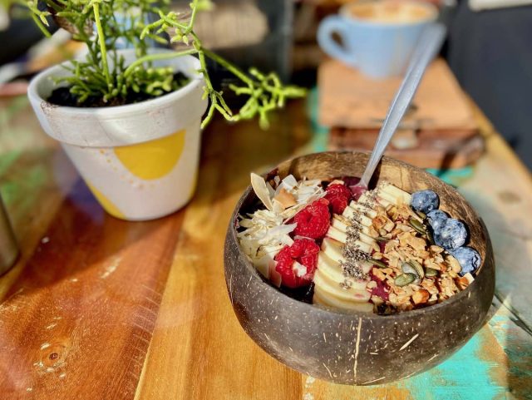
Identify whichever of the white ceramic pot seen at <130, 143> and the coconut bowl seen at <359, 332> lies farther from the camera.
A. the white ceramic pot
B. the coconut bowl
A. the white ceramic pot
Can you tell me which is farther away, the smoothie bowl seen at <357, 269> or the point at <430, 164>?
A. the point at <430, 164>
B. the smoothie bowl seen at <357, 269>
A. the point at <430, 164>
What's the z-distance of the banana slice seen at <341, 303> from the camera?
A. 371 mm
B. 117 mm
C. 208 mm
A. 371 mm
